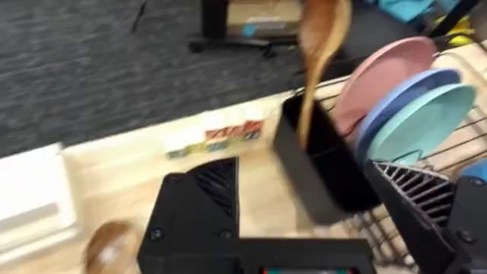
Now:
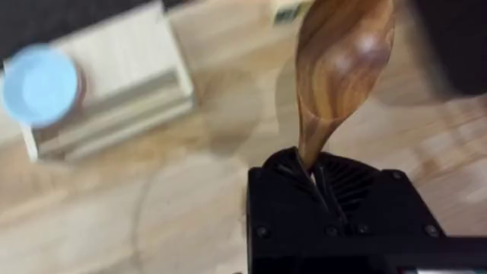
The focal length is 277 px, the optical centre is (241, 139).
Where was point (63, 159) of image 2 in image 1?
out of view
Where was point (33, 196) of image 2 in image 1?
out of view
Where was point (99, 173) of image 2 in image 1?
out of view
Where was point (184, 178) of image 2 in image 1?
out of view
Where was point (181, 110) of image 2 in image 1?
[64, 238]
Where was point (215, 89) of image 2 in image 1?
[107, 215]
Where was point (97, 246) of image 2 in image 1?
out of view
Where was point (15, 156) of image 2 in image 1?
out of view
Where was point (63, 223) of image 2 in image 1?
out of view
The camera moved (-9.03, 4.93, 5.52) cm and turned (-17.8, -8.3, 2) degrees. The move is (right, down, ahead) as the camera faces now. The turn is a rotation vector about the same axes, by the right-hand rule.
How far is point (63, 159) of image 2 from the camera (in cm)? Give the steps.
Same point in image 1: out of view, so can't triangulate
Estimated depth ≈ 33.6 cm
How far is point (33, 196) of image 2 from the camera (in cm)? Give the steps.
Same point in image 1: out of view, so can't triangulate
Estimated depth ≈ 34.3 cm
